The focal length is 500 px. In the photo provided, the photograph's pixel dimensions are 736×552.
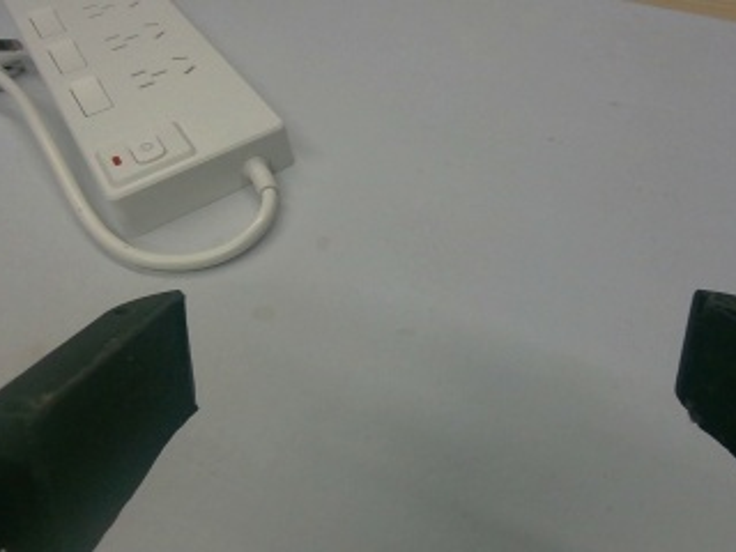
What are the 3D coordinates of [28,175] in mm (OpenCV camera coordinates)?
(-173, -51, 259)

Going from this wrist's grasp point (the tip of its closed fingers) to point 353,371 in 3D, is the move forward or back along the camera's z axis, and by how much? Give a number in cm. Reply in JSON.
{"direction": "forward", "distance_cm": 7.8}

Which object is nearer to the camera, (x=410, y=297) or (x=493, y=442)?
(x=493, y=442)

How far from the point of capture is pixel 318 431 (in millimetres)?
176

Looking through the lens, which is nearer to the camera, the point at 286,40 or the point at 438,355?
the point at 438,355

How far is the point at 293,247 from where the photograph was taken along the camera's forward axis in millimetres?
225

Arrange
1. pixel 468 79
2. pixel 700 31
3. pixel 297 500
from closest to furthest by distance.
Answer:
pixel 297 500 → pixel 468 79 → pixel 700 31

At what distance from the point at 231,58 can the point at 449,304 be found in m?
0.221

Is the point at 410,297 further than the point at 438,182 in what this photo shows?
No

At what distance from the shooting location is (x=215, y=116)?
0.797ft

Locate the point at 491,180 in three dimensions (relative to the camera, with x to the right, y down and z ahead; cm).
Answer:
(6.1, -4.8, 24.7)

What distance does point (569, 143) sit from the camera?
0.856 ft

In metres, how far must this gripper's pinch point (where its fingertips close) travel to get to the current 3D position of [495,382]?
0.087

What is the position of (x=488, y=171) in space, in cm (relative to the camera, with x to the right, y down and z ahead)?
(6.1, -5.3, 25.0)

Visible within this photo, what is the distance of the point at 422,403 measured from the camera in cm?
18.1

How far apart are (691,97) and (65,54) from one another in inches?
13.96

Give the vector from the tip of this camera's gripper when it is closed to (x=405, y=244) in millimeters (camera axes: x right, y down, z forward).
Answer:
(4, -20, 112)

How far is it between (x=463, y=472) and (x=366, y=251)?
101 millimetres

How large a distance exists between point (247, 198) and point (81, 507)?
0.632 ft

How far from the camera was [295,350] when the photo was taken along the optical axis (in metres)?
0.195

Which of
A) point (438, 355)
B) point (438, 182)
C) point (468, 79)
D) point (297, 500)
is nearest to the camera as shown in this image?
point (297, 500)

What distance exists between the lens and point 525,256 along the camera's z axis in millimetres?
218

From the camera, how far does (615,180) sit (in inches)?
9.62

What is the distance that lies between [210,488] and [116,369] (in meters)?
0.113

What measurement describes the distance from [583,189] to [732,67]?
6.21 inches

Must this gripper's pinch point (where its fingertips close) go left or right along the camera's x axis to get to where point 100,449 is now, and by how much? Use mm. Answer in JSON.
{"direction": "left", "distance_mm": 48}

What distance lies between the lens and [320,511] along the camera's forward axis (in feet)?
0.529
